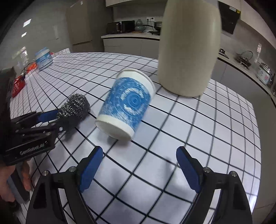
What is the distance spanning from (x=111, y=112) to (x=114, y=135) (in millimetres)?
35

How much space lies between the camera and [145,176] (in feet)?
0.390

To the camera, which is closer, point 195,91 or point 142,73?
point 142,73

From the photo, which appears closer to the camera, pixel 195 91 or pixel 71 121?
pixel 71 121

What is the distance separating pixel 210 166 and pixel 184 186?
5.1cm

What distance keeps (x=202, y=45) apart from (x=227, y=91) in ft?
0.664

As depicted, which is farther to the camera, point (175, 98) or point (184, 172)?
point (175, 98)

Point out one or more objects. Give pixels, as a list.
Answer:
- red packet (17, 86)

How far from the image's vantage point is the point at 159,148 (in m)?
0.142

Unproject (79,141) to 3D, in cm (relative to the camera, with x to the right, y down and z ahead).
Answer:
(-9.5, 3.5, 14.9)

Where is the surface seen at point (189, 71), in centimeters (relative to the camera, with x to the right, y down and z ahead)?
(9.1, -8.7, 16.2)

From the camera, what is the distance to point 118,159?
0.436ft

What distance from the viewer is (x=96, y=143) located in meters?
0.148

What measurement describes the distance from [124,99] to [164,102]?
0.346 feet

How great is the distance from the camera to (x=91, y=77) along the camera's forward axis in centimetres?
26.9

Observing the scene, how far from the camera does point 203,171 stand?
65 mm

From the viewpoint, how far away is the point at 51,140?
90 mm

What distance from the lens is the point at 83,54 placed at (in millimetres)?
460
